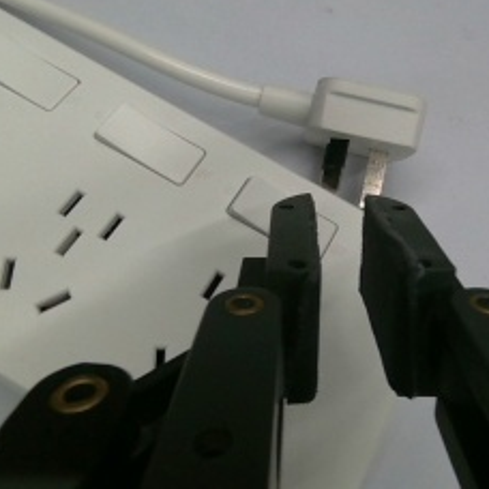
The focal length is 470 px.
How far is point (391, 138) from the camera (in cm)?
14.3
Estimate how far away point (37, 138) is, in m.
0.130
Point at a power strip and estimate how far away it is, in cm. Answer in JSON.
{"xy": [58, 206], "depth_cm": 12.4}
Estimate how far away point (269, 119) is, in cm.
17.5
